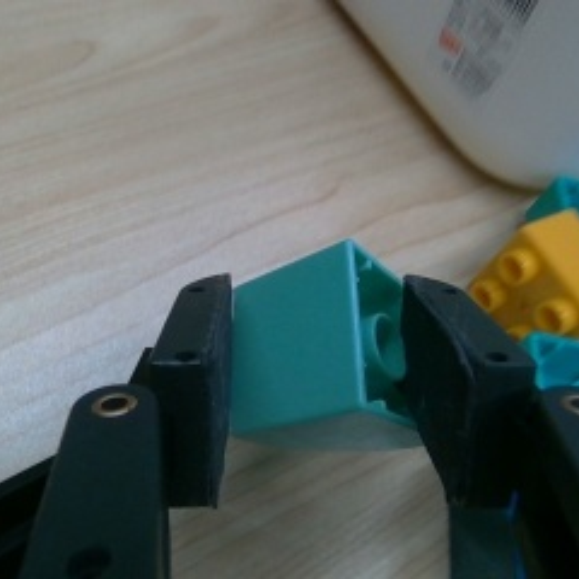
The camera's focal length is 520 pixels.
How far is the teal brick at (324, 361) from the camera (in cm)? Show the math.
Real size ≈ 3.7 cm
Endpoints: (324, 249), (324, 449)
Size in pixels = 449 − 249 = 200 px
Depth = focal length × real size / size in pixels = 520 × 3.7 / 200 = 9.6 cm
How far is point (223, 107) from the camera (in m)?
0.18
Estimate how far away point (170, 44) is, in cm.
19.7
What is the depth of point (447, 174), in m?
0.19
